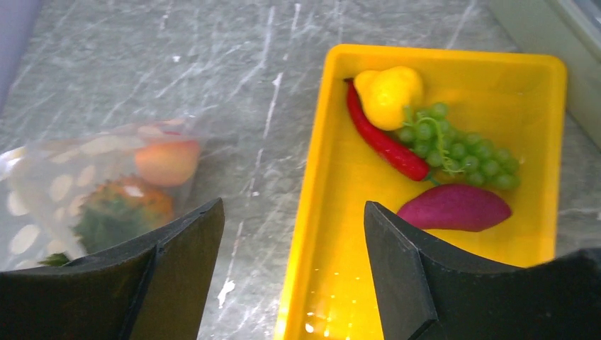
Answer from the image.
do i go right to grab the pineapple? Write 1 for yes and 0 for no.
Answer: 0
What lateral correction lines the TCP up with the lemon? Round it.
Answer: right: 4 inches
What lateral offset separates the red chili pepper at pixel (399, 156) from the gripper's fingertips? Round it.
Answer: right: 4 inches
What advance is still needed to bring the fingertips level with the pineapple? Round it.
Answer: around 4 inches
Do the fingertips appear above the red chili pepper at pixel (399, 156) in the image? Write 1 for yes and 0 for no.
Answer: 0
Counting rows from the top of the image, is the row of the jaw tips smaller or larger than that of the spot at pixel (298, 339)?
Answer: smaller
